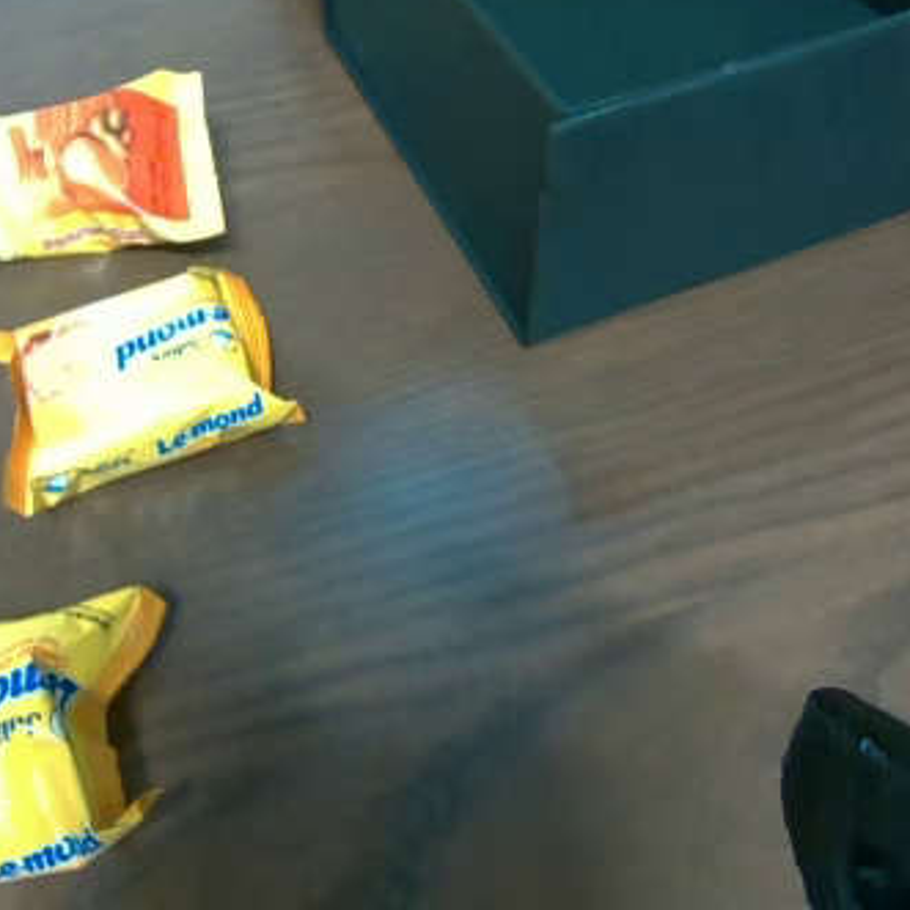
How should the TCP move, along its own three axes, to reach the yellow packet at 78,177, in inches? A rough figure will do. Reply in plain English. 4 inches to the left, 1 inch up and 8 inches forward in the gripper frame.
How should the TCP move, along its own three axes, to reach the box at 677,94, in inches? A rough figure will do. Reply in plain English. 3 inches to the right, 2 inches up and 6 inches forward in the gripper frame.
